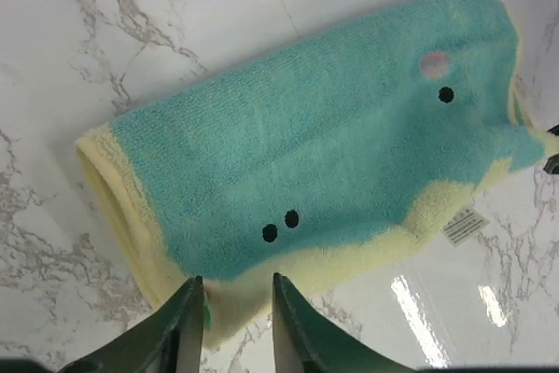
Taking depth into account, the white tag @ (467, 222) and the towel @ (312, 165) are 14.5 cm apart.
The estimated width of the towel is 11.3 cm.
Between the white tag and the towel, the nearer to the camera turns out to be the towel.
